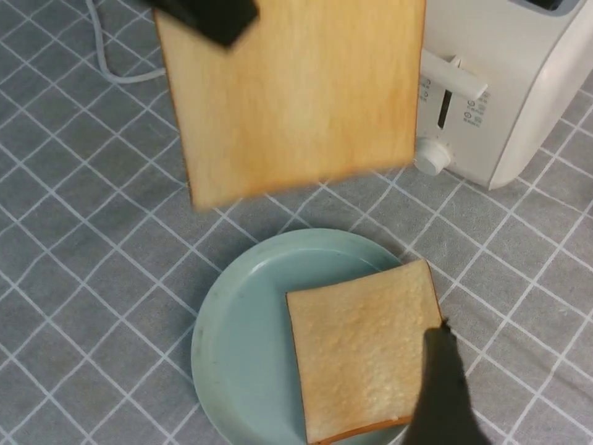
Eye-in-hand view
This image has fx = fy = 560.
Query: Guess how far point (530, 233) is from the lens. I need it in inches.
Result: 18.1 inches
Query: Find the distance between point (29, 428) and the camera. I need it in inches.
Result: 17.5 inches
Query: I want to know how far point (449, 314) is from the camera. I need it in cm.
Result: 43.7 centimetres
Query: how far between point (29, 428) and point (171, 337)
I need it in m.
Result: 0.121 metres
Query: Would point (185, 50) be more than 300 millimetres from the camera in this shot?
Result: no
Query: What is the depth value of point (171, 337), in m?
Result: 0.460 metres
